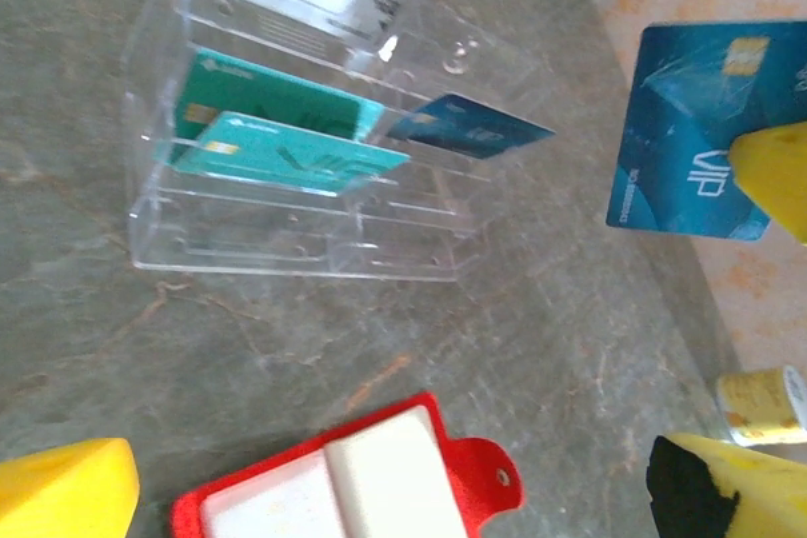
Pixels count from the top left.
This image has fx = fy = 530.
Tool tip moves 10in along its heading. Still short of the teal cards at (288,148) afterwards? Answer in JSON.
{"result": false}
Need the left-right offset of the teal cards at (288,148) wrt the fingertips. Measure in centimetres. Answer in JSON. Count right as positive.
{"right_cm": -4.0}
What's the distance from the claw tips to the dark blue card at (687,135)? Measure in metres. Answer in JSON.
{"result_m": 0.148}
